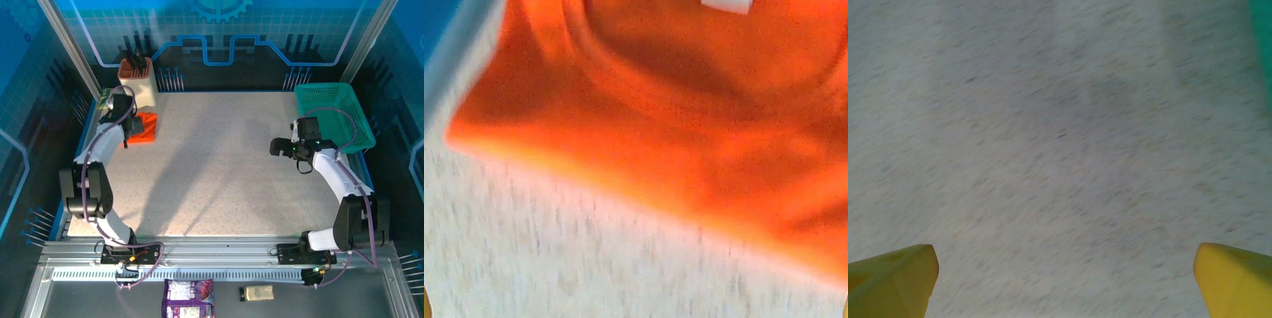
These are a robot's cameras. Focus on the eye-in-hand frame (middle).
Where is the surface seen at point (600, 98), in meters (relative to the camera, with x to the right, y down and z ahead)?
(-0.019, -0.033, 0.228)

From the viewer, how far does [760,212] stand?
20.6cm

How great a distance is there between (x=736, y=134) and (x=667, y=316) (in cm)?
10.3

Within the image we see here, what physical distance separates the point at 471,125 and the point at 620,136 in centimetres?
8.5

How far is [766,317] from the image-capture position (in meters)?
0.217

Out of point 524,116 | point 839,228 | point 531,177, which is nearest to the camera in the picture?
point 839,228

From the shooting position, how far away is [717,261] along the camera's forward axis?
0.227 metres

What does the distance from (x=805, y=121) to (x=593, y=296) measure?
145 millimetres

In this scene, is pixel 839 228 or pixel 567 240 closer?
pixel 839 228

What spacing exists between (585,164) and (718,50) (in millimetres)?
95

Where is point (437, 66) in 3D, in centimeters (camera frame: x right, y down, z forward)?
(-13.6, -6.3, 28.2)

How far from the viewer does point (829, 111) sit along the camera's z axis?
21.1cm

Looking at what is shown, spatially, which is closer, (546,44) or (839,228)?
(839,228)

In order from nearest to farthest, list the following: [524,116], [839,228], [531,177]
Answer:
[839,228] → [524,116] → [531,177]

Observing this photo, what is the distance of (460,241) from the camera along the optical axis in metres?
0.251

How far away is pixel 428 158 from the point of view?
266mm

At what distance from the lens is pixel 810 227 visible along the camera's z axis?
20.3 cm

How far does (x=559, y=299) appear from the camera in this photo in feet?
0.772

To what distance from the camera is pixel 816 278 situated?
0.713 feet

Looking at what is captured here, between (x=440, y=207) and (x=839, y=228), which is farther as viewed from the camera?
(x=440, y=207)

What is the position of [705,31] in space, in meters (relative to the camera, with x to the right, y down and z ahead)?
(0.039, -0.071, 0.232)

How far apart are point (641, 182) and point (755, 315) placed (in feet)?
0.296

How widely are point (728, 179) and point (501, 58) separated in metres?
0.149
